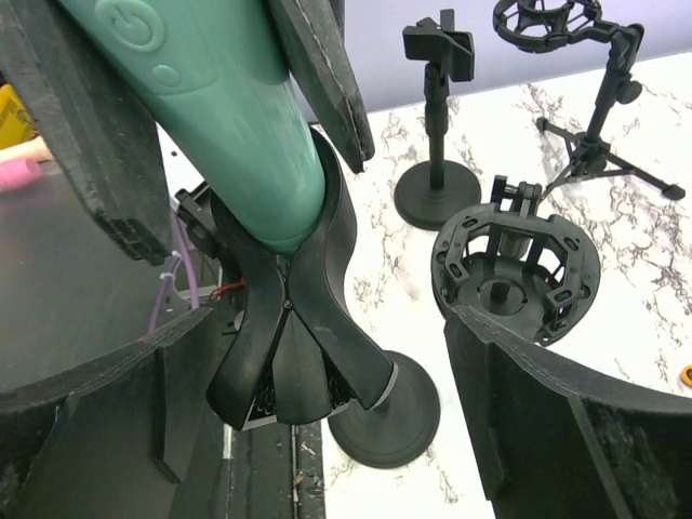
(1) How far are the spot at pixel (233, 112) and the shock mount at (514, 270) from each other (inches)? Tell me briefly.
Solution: Just about 10.7 in.
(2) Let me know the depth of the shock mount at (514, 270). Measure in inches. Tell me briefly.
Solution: Maybe 12.3 in.
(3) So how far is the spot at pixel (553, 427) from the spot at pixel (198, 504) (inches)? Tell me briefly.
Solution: Straight line: 16.6 in.
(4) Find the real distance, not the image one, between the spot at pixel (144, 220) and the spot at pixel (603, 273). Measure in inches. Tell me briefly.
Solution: They're about 19.6 in apart.
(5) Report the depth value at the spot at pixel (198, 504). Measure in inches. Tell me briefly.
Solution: Approximately 15.7 in.
